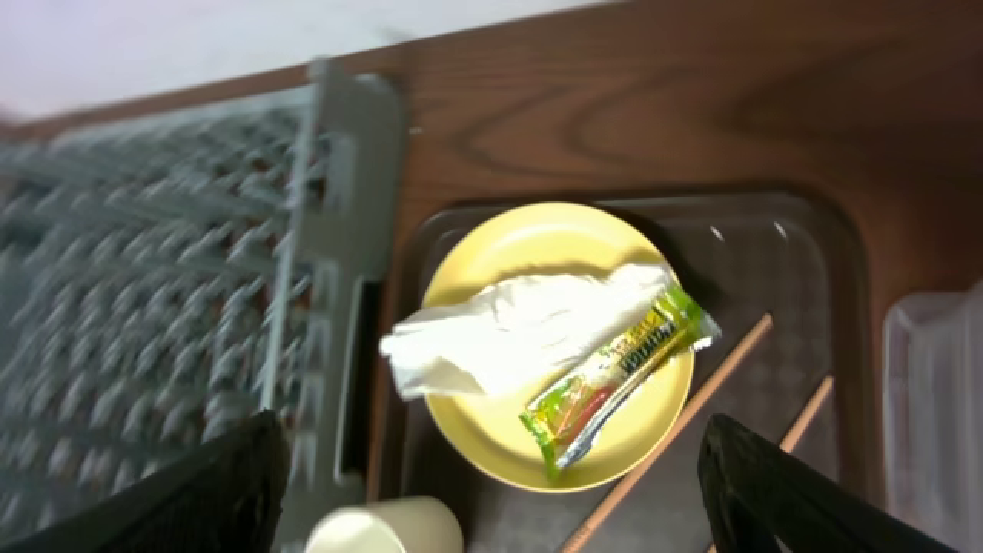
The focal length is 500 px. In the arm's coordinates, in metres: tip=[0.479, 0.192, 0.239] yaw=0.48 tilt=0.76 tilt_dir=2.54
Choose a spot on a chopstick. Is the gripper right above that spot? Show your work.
Chopstick: pixel (762, 327)
Where the gripper would land: (646, 409)
Offset right in the picture ≈ 0.069 m
Offset up in the picture ≈ 0.048 m
Picture right, in the arm's axes = (cos(yaw), sin(yaw)) = (cos(0.48), sin(0.48)) = (0.887, 0.462)
Picture up, in the arm's axes = (-sin(yaw), cos(yaw)) = (-0.462, 0.887)
Move = offset right × picture right + offset up × picture up = 0.069 × (0.887, 0.462) + 0.048 × (-0.462, 0.887) = (0.039, 0.074) m
Goal = tip + move = (0.479, 0.192) + (0.039, 0.074) = (0.518, 0.266) m
Length of the move = √(0.039² + 0.074²) = 0.084 m
Lined up (within 0.02 m)? 0.084 ≥ 0.02, so no
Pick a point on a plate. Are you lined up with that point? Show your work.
Plate: pixel (547, 238)
Where the gripper would land: (646, 409)
Offset right in the picture ≈ -0.058 m
Offset up in the picture ≈ 0.114 m
Picture right, in the arm's axes = (cos(yaw), sin(yaw)) = (cos(0.48), sin(0.48)) = (0.887, 0.462)
Picture up, in the arm's axes = (-sin(yaw), cos(yaw)) = (-0.462, 0.887)
Move = offset right × picture right + offset up × picture up = -0.058 × (0.887, 0.462) + 0.114 × (-0.462, 0.887) = (-0.104, 0.074) m
Goal = tip + move = (0.479, 0.192) + (-0.104, 0.074) = (0.375, 0.266) m
Length of the move = √((-0.104)² + 0.074²) = 0.128 m
Lined up (within 0.02 m)? 0.128 ≥ 0.02, so no
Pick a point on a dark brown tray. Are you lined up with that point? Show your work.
Dark brown tray: pixel (762, 251)
Where the gripper would land: (646, 409)
Offset right in the picture ≈ 0.073 m
Offset up in the picture ≈ 0.094 m
Picture right, in the arm's axes = (cos(yaw), sin(yaw)) = (cos(0.48), sin(0.48)) = (0.887, 0.462)
Picture up, in the arm's axes = (-sin(yaw), cos(yaw)) = (-0.462, 0.887)
Move = offset right × picture right + offset up × picture up = 0.073 × (0.887, 0.462) + 0.094 × (-0.462, 0.887) = (0.021, 0.117) m
Goal = tip + move = (0.479, 0.192) + (0.021, 0.117) = (0.500, 0.309) m
Length of the move = √(0.021² + 0.117²) = 0.119 m
Lined up (within 0.02 m)? 0.119 ≥ 0.02, so no
